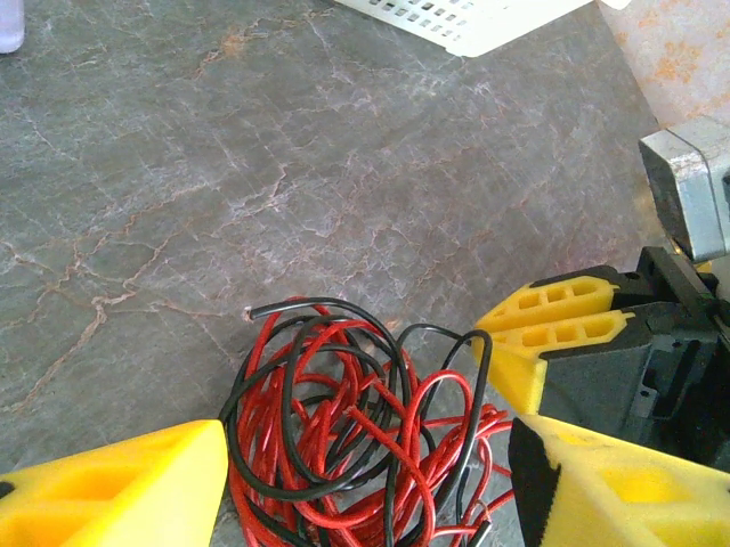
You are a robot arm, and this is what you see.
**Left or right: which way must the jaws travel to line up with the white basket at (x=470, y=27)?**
right

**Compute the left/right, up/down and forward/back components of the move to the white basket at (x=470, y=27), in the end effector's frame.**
Right 7.0 cm, up 9.1 cm, forward 28.0 cm.

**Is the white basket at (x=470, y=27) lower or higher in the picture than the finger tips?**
Higher.

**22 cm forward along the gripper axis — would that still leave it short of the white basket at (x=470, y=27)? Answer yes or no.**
Yes.

